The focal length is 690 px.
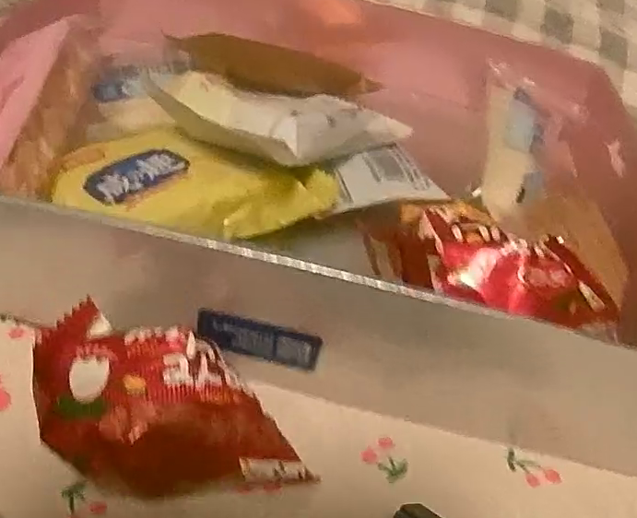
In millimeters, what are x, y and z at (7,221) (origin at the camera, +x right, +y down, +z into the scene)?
(-78, -11, 163)

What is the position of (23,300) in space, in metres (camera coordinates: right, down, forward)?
(-0.082, 0.010, 0.180)

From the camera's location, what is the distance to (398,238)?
17.6 cm

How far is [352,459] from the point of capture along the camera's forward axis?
0.569 ft

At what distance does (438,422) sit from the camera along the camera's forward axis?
0.603 ft

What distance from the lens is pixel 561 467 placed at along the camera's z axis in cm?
18.4

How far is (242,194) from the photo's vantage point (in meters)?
0.21

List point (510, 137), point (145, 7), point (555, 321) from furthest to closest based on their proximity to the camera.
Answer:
point (145, 7)
point (510, 137)
point (555, 321)

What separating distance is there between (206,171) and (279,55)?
0.292ft

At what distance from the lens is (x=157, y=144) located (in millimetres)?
223

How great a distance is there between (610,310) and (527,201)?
61 millimetres

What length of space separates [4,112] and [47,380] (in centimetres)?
9.9

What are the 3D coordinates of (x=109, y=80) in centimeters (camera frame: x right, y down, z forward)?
(-7.6, -6.9, 24.5)

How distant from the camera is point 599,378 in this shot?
164 mm

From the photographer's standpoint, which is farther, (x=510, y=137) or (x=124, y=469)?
(x=510, y=137)

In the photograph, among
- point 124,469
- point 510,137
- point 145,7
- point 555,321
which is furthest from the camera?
point 145,7

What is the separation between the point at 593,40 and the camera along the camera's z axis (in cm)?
32.2

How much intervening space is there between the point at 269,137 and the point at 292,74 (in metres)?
0.08

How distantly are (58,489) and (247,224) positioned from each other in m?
0.10

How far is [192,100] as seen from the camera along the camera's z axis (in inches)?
8.26

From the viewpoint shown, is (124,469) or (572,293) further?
(572,293)

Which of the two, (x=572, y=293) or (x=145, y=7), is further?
(x=145, y=7)

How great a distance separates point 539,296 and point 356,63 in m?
0.19
